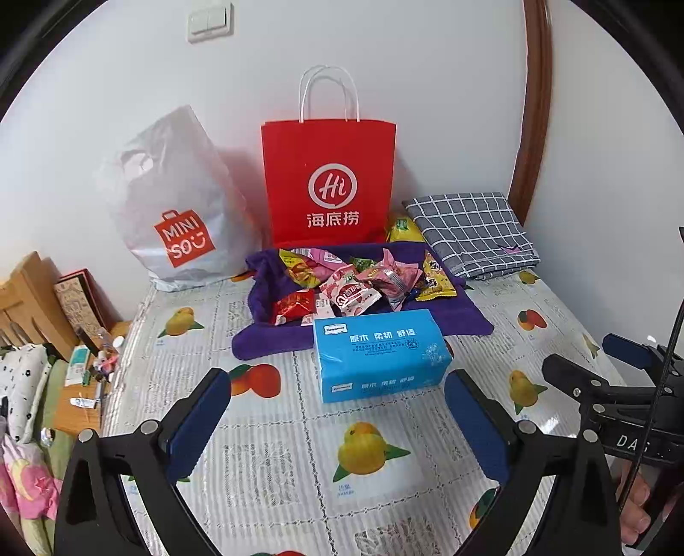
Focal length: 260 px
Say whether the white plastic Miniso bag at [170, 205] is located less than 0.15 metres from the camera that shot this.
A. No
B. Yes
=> A
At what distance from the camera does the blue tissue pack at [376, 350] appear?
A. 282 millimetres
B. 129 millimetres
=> A
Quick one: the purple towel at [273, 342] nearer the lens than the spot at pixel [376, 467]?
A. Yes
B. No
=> B
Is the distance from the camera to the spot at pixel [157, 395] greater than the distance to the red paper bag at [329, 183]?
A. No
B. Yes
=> A
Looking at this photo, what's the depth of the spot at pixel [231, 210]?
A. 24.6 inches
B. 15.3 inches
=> B
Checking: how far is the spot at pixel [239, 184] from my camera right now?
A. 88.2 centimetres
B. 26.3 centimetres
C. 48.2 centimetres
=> C
